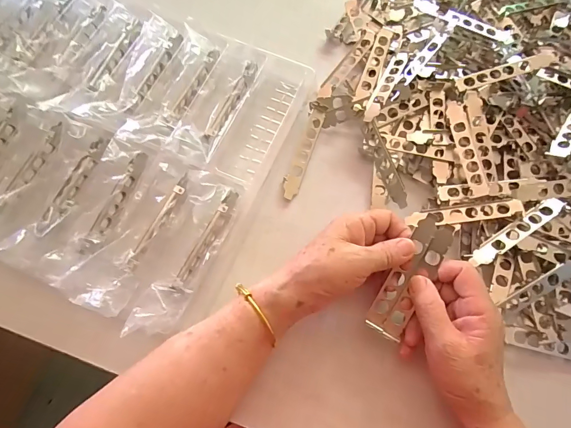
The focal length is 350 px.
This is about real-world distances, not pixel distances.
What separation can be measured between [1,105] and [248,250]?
31.2 centimetres

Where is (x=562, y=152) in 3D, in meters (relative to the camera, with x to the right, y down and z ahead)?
(0.298, -0.066, 0.358)

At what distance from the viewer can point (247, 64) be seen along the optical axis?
424 millimetres

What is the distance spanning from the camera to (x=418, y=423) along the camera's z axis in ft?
1.07

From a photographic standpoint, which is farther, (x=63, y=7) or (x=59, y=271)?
(x=63, y=7)

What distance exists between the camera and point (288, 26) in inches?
29.69

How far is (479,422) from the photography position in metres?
0.28

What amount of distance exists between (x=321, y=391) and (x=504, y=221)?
0.858 ft

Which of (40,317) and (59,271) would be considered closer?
(59,271)

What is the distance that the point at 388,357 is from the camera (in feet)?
1.12

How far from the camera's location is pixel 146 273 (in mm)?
357

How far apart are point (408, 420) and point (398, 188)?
0.23 meters

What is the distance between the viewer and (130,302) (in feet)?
1.13

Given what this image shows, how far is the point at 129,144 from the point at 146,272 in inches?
5.49

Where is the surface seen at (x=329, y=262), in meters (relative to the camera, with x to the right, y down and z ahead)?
(0.038, 0.041, 0.296)

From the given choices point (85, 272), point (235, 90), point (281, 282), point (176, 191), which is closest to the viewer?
point (281, 282)

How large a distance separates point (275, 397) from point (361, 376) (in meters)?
0.09

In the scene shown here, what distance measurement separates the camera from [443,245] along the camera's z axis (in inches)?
12.48

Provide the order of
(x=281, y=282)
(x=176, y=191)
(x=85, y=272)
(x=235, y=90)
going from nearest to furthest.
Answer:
1. (x=281, y=282)
2. (x=85, y=272)
3. (x=176, y=191)
4. (x=235, y=90)

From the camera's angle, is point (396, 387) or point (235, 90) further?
point (235, 90)

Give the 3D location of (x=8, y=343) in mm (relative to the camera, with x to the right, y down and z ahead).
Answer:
(-661, 312, 888)

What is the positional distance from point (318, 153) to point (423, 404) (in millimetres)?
287

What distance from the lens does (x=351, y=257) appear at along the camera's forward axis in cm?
29.3
